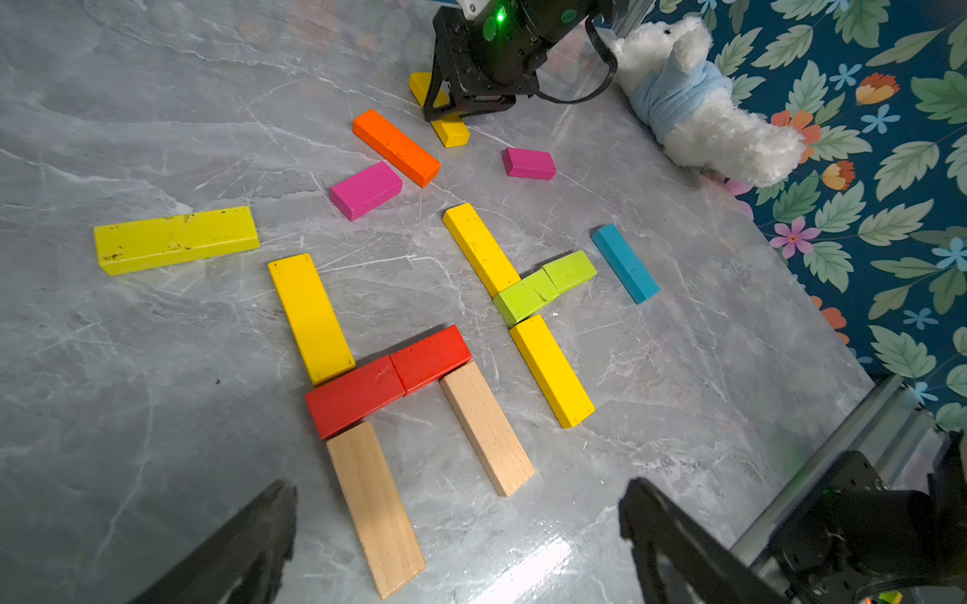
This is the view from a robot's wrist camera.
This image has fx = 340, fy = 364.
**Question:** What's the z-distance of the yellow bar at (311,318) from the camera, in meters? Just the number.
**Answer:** 0.239

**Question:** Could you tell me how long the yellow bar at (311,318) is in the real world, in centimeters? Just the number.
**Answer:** 9.1

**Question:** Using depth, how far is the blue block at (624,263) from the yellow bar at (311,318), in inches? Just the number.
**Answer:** 12.6

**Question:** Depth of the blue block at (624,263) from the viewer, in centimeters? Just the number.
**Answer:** 37.6

